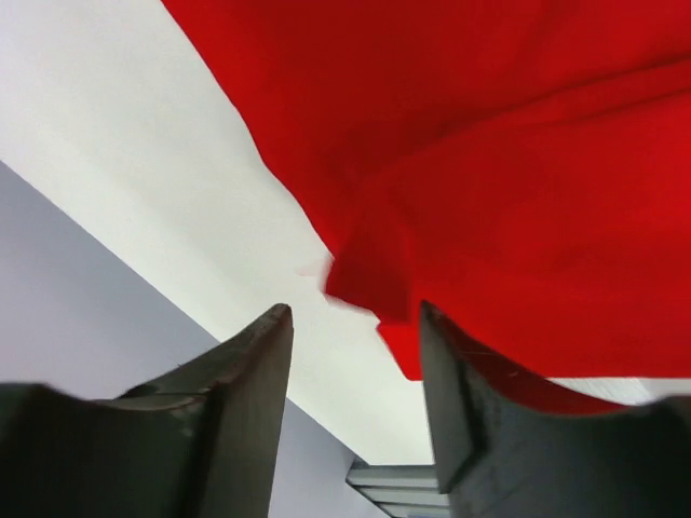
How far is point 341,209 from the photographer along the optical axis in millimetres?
175

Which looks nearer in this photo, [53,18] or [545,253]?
[545,253]

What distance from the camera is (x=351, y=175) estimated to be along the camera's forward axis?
0.529 ft

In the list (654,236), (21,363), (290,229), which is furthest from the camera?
(21,363)

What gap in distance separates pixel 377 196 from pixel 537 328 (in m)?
0.086

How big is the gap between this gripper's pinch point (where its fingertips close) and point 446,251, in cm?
4.5

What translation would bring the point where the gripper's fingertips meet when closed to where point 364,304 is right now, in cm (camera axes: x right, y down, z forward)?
(0.5, 0.0, 3.0)

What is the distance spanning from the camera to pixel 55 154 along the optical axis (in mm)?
237

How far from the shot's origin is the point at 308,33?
0.442 ft

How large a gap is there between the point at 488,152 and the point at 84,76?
178 mm

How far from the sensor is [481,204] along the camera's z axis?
5.72 inches

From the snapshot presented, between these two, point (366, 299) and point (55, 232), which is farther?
point (55, 232)

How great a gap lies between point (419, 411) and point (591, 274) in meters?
0.158

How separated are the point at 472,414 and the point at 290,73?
4.89 inches

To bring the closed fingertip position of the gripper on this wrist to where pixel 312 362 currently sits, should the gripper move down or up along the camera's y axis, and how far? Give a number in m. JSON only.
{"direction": "down", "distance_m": 0.049}

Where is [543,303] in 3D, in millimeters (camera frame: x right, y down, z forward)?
(74, 17, 162)

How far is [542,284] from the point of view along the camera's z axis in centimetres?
15.6

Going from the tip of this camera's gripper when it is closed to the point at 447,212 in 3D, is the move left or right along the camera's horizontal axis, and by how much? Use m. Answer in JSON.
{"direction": "right", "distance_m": 0.034}

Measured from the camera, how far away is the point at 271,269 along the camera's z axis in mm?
228

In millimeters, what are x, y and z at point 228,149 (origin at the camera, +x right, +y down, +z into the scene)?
(-53, -48, 182)

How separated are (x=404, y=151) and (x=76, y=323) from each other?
0.956 feet

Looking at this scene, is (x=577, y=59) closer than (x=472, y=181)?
Yes

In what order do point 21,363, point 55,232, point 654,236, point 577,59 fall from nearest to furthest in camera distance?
point 577,59 < point 654,236 < point 21,363 < point 55,232

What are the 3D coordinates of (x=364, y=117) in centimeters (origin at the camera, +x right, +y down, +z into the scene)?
(0.5, -4.9, 14.4)

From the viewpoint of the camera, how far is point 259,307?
260 millimetres

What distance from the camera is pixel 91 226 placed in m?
0.278

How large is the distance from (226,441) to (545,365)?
0.504 feet
